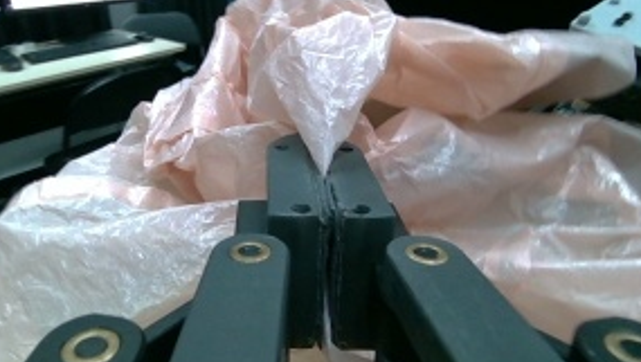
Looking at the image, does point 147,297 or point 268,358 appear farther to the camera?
point 147,297

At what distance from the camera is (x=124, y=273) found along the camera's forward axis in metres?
0.115

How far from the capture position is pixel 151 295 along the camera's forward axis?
0.372 feet

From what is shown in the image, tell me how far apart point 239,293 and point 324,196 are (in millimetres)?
32

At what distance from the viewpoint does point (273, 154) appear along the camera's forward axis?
0.105m

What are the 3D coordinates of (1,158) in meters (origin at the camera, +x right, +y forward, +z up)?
(-1.325, 1.890, 0.090)

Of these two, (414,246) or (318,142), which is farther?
(318,142)

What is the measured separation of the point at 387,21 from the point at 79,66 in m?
1.785

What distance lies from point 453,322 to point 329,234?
0.099ft

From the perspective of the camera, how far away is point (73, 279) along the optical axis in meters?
0.114

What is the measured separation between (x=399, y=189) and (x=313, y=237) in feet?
0.199

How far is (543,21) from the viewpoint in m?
1.221

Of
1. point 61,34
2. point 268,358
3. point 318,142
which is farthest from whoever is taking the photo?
point 61,34

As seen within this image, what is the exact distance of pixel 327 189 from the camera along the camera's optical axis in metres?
0.093

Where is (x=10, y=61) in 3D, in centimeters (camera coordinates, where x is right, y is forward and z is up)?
(-112.8, 164.0, 43.1)

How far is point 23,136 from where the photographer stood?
1.965m

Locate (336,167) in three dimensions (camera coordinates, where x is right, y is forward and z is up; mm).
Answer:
(3, 98, 3)

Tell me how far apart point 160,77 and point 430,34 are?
4.915ft

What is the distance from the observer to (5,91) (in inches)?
57.39

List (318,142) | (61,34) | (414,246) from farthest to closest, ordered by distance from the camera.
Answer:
(61,34) > (318,142) > (414,246)

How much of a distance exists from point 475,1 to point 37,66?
1457 millimetres

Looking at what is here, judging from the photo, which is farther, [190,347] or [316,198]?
[316,198]

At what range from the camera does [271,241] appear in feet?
0.247
